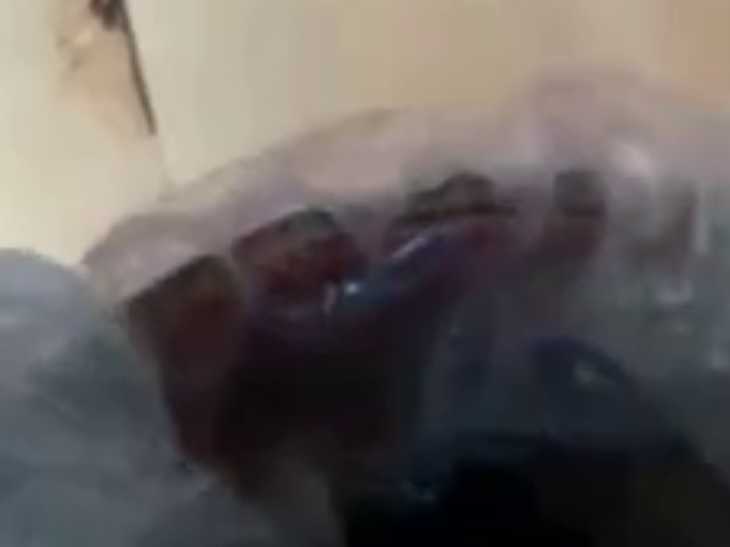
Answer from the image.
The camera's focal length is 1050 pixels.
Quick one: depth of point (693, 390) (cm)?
It's 10.5 cm away.
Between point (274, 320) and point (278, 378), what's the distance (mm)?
About 5 mm apart.
